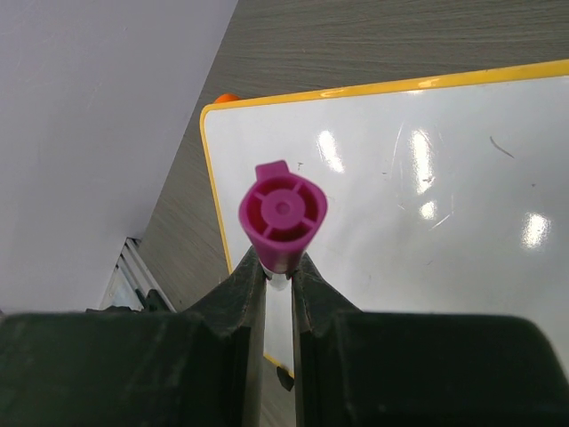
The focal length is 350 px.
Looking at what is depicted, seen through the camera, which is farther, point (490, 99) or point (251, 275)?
point (490, 99)

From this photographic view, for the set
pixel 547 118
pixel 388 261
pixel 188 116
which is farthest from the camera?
pixel 188 116

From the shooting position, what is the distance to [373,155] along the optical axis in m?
0.212

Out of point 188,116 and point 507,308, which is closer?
point 507,308

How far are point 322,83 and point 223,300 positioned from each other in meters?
0.441

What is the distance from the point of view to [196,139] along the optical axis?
0.688 m

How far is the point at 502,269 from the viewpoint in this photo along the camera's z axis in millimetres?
181

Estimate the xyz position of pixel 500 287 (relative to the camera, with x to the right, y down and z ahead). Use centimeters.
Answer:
(11.5, 4.0, 18.5)

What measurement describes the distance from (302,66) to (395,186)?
365 mm

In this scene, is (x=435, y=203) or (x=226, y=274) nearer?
(x=435, y=203)

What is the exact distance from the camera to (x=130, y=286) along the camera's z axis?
2.435ft

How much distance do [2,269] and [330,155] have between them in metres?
0.772

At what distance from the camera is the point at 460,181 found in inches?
7.14

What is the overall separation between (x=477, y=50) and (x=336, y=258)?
24.9cm

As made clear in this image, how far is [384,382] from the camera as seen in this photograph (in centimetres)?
3.0

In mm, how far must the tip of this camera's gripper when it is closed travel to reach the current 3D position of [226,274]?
390

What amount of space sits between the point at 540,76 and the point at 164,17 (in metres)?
0.734

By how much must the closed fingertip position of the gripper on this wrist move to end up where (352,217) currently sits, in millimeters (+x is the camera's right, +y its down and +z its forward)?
(49, -15, 92)

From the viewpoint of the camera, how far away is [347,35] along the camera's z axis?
46.2cm

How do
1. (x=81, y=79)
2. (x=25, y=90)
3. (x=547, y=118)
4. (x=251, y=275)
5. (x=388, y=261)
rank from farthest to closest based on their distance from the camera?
(x=81, y=79)
(x=25, y=90)
(x=388, y=261)
(x=547, y=118)
(x=251, y=275)

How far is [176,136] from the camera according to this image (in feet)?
2.612

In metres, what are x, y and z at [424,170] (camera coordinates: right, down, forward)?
(0.077, -0.024, 0.193)

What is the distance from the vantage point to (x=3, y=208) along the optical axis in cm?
65.7

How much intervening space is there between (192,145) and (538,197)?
0.629 m

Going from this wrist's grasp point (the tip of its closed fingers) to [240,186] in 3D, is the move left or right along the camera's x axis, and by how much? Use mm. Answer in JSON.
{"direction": "left", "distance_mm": 39}

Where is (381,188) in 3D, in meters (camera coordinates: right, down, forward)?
(0.060, -0.016, 0.216)

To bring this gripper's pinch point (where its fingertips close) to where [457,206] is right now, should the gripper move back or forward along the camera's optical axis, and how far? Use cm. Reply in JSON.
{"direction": "forward", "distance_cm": 3.8}
